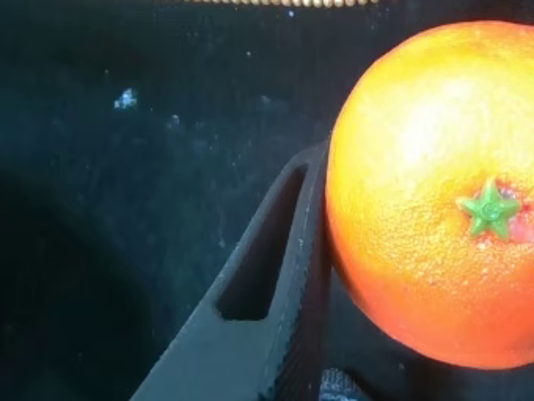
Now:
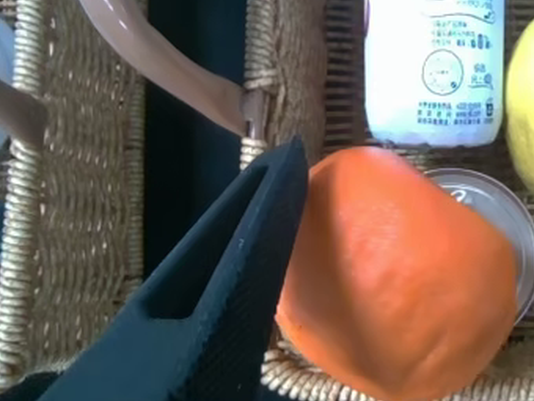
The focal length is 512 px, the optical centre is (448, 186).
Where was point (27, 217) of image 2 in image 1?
out of view
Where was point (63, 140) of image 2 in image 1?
out of view
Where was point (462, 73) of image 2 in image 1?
out of view
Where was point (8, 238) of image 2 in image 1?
out of view
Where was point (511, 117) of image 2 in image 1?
out of view
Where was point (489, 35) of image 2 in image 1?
out of view
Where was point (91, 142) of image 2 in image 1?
out of view
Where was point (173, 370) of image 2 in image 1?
on the gripper
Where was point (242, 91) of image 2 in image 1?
out of view
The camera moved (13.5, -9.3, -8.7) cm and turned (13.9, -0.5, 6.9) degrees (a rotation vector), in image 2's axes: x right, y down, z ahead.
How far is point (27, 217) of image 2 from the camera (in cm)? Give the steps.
Same point in image 1: out of view, so can't triangulate
Estimated depth: about 17.4 cm
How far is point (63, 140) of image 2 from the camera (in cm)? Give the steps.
Same point in image 1: out of view, so can't triangulate
Estimated depth: about 19.0 cm
